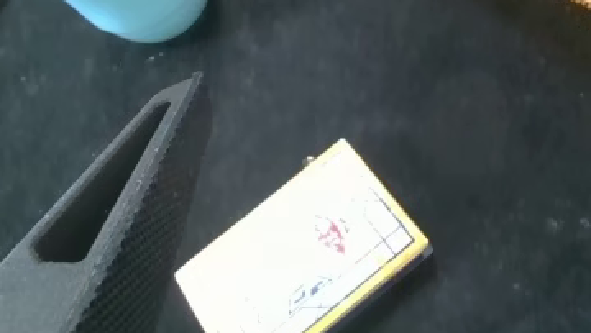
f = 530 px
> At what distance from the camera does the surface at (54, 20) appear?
Looks like 13.9 inches.
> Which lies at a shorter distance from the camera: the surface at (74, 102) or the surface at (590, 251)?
That's the surface at (590, 251).
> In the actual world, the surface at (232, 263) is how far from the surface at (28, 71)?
7.8 inches or so.
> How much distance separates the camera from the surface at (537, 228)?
8.5 inches, roughly.
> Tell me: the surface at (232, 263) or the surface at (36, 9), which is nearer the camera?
It's the surface at (232, 263).
